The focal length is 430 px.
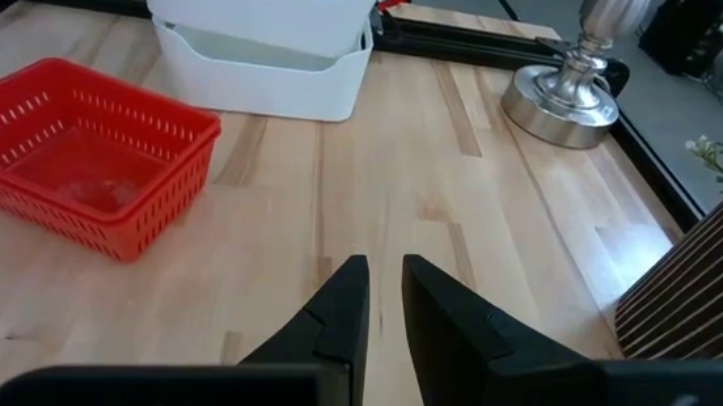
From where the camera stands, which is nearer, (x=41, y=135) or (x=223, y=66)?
(x=41, y=135)

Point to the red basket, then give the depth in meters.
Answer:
[75, 149], 0.326 meters

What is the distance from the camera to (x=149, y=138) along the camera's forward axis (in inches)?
12.77

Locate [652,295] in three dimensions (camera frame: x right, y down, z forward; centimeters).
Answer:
(19.6, 6.2, 28.7)

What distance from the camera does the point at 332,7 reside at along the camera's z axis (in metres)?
0.345

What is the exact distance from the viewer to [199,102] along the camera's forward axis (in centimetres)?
40.5

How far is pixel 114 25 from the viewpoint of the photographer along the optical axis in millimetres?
489

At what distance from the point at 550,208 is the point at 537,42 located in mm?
326

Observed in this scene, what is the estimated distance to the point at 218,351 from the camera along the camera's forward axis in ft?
0.817

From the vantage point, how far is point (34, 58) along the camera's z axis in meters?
0.419

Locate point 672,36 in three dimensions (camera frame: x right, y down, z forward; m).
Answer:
(1.990, -1.067, 2.752)

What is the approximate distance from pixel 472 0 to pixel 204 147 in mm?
3090

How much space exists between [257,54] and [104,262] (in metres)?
0.223

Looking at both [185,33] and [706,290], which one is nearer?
[706,290]

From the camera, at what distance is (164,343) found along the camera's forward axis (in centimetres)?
24.6

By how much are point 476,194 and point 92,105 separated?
0.327 metres

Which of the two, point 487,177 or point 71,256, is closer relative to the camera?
point 71,256

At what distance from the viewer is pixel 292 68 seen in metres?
0.400
